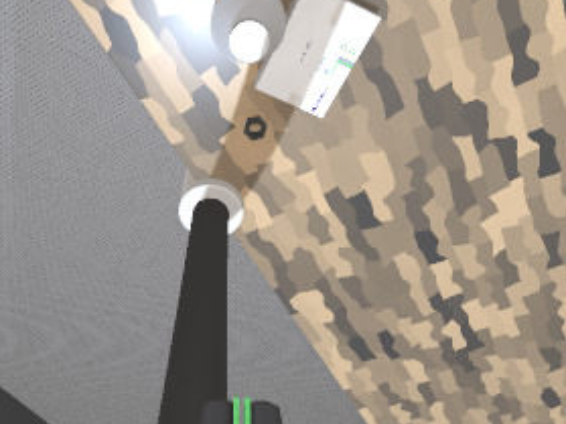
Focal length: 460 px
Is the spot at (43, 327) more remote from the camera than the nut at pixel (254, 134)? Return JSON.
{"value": true}

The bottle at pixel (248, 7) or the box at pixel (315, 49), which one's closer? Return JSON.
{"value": "bottle"}

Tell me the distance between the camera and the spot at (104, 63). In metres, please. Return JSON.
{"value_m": 1.156}

